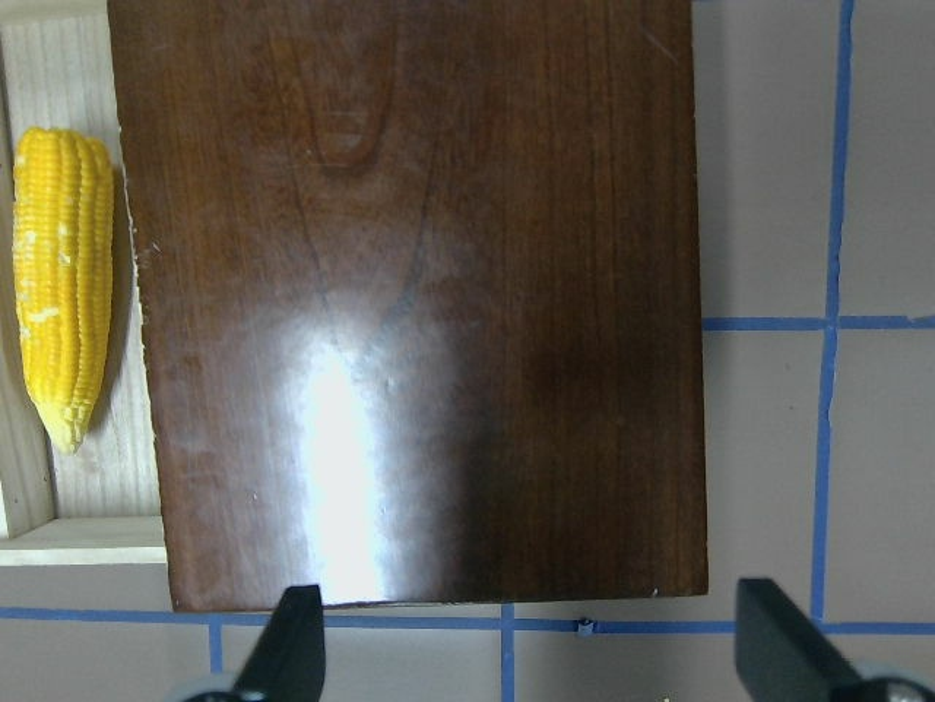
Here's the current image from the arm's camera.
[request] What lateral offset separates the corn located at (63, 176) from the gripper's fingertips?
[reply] Just about 0.230 meters left.
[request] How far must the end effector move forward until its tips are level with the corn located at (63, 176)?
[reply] 0.212 meters forward.
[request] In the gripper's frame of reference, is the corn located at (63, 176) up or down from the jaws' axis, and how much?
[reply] Moving 0.128 meters up aligns it.
